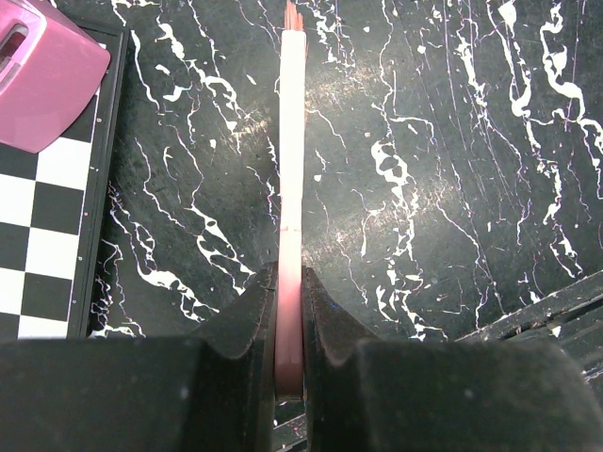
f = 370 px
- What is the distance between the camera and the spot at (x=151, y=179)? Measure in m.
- approx. 0.30 metres
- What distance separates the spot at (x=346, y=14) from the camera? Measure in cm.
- approx. 29 centimetres
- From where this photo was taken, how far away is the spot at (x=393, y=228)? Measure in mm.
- approx. 325 millimetres
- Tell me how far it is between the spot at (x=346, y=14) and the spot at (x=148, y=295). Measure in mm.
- approx. 284 millimetres
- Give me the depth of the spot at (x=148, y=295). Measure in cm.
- approx. 31 centimetres
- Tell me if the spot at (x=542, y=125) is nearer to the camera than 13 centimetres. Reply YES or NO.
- NO
